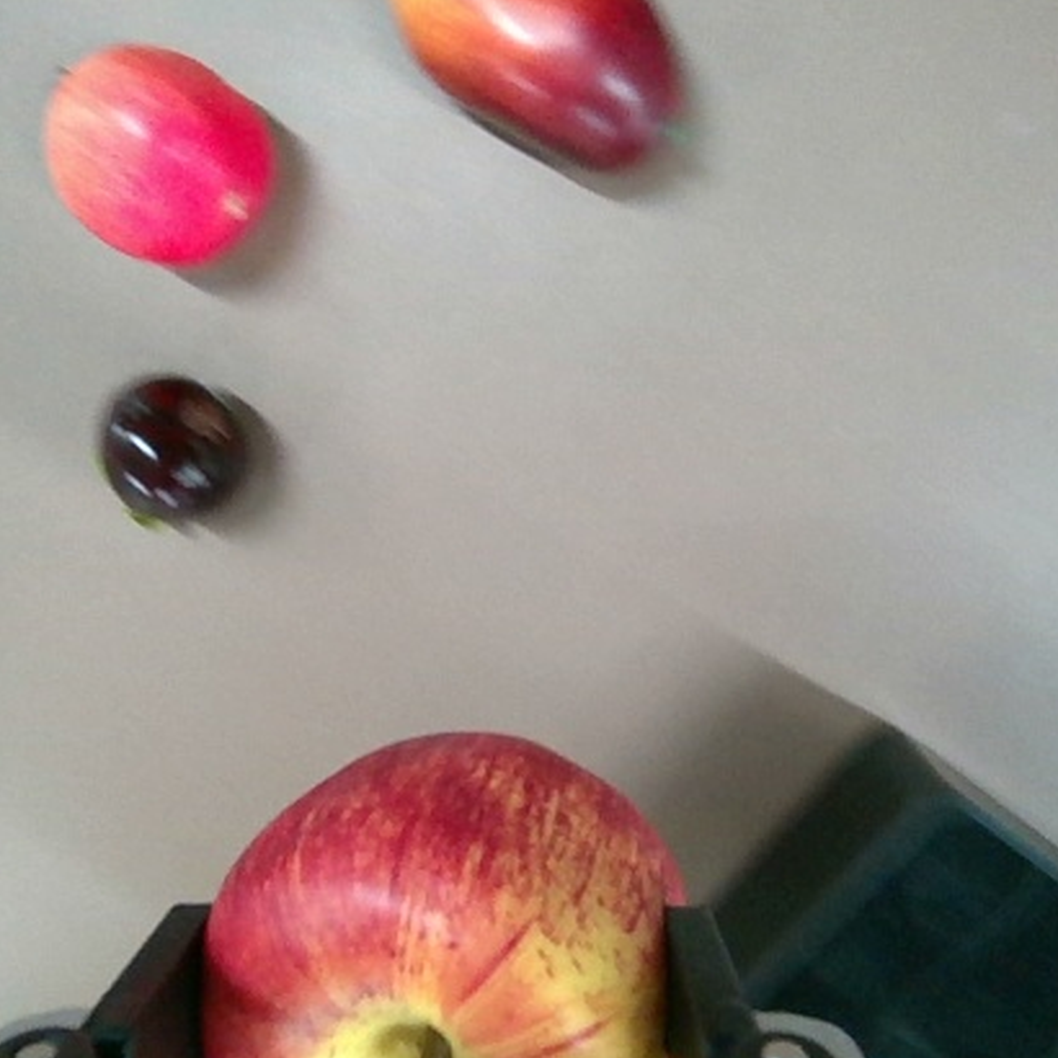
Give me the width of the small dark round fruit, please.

Just about 5.5 cm.

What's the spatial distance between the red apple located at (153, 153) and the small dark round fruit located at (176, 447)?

10.6 cm

